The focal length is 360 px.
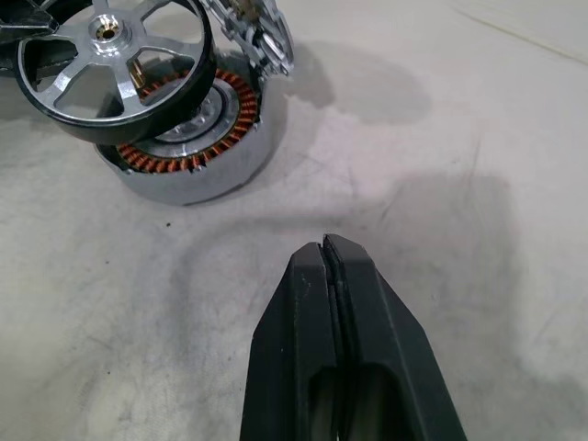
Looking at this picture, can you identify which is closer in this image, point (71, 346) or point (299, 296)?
point (299, 296)

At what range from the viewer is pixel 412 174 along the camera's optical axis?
0.583ft

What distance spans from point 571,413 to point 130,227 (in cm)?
19.3

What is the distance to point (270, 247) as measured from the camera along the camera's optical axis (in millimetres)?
166

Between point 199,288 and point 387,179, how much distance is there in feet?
0.334

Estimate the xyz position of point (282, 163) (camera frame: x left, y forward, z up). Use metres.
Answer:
(0.003, 0.189, 0.028)

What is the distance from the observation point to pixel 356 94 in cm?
20.7

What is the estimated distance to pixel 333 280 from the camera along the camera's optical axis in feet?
0.247

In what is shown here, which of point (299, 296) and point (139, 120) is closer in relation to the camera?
point (299, 296)

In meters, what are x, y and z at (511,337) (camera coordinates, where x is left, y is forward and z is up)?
(-0.085, 0.139, -0.046)

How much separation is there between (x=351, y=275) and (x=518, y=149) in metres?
0.153

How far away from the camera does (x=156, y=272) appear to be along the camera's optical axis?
6.50 inches

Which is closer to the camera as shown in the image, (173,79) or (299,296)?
(299,296)

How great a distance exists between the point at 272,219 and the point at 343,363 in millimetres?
116

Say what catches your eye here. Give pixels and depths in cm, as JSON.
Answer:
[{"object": "spoked rotor", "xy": [114, 65], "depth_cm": 15.9}, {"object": "motor housing", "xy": [198, 152], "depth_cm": 16.8}]

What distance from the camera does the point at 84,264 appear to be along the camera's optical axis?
170mm

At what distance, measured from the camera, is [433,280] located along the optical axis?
0.152 m

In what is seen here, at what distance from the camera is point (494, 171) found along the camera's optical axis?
17.3 cm
